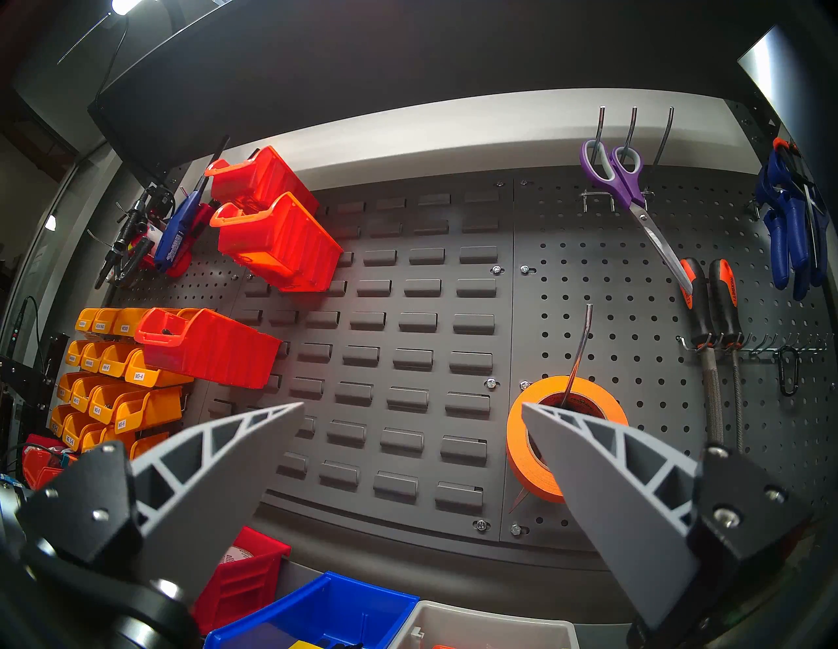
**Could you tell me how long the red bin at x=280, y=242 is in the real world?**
around 0.171 m

